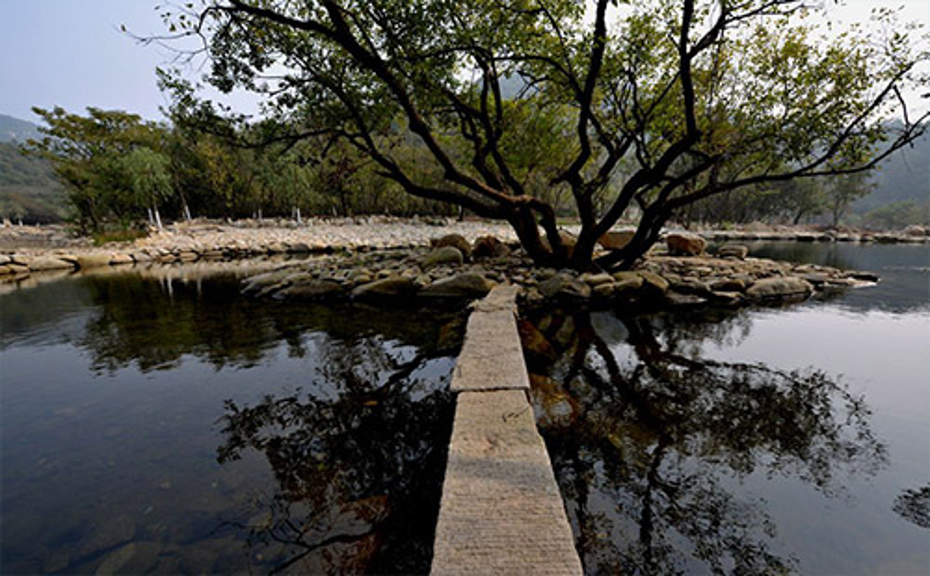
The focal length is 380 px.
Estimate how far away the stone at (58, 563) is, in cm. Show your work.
Endpoints: (45, 572), (67, 553)
Real size ≈ 20.9 cm
Size in pixels = √((67 − 45)² + (572 − 553)²) = 29 px
Distance = focal length × real size ÷ size in pixels = 380 × 20.9 ÷ 29 = 273.9 cm
